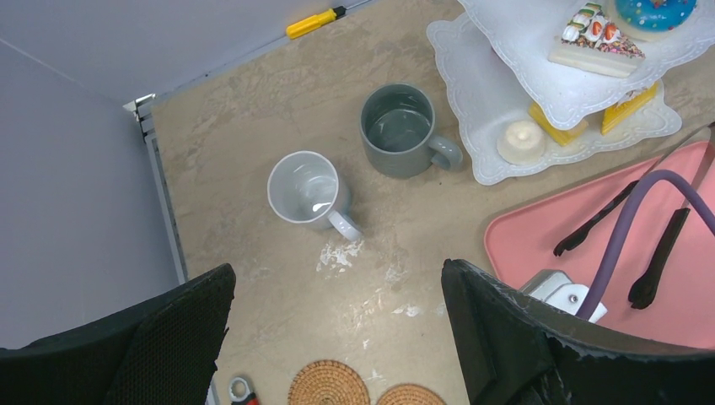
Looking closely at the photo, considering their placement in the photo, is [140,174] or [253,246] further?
[140,174]

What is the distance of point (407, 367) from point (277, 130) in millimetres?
375

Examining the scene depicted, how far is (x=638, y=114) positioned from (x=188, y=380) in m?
0.544

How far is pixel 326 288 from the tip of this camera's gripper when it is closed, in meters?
0.350

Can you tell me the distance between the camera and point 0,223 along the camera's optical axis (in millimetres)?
361

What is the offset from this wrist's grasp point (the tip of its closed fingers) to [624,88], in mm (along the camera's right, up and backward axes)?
(244, 131, -175)

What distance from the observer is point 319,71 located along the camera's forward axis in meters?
0.548

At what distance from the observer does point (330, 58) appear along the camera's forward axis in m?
0.548

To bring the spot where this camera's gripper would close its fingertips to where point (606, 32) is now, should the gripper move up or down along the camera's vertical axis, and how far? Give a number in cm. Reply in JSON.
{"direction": "up", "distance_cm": 17.5}

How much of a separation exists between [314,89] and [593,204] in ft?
1.345

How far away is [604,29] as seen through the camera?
0.312 meters

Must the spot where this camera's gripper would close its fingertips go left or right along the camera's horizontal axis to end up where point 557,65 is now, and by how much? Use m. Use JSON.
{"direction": "right", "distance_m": 0.194}

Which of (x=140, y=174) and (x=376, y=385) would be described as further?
(x=140, y=174)

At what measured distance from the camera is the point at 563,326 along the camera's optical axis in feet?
0.254

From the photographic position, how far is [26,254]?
14.61 inches

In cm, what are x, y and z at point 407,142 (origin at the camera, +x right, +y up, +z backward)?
(6.1, 8.7, -49.7)

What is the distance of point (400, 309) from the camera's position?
46.3 cm

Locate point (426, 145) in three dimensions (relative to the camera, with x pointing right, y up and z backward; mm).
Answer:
(73, 69, -418)

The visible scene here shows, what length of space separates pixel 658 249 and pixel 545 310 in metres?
0.444

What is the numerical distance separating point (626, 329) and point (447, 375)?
212mm

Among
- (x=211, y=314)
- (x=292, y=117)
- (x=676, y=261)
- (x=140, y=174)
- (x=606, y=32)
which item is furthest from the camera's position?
(x=140, y=174)

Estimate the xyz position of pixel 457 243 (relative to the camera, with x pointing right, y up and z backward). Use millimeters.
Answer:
(121, -48, -465)

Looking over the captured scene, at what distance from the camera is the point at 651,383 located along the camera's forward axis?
0.159 ft

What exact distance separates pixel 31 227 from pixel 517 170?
1.831 feet

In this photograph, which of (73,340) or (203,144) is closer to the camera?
(73,340)

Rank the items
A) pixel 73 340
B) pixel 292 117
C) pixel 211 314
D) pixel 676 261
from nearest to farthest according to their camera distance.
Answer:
pixel 73 340, pixel 211 314, pixel 676 261, pixel 292 117

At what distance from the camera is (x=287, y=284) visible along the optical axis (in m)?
0.496
